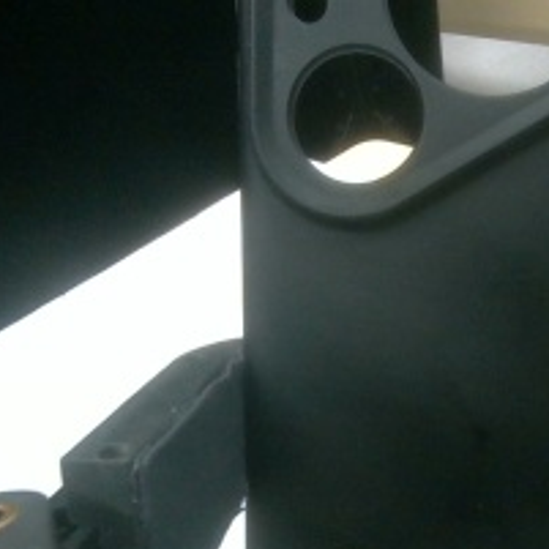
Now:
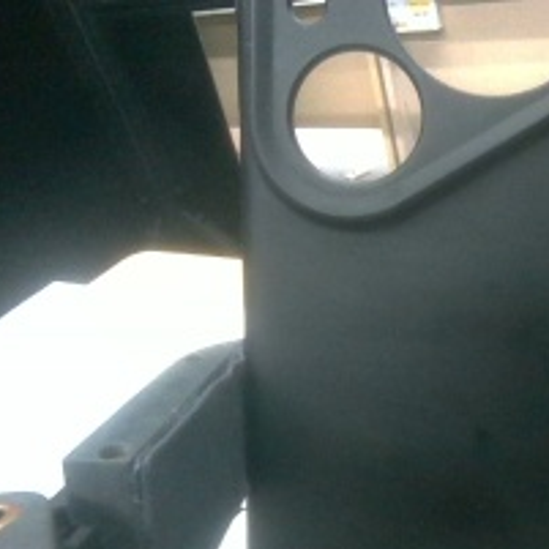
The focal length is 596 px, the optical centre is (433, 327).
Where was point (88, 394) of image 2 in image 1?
hidden
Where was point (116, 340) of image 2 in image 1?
hidden
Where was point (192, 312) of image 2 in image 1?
hidden
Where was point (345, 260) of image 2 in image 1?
moved
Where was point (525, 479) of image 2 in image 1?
moved
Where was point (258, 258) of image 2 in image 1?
moved
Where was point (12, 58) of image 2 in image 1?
out of view
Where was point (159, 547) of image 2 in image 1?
on the gripper
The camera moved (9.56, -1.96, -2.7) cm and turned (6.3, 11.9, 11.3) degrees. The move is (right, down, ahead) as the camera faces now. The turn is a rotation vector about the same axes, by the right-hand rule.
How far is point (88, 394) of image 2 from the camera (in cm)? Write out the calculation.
Match in image 1: hidden, so can't triangulate
Estimated depth ≈ 43.3 cm
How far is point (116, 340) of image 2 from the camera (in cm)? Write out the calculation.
Match in image 1: hidden, so can't triangulate
Estimated depth ≈ 48.3 cm
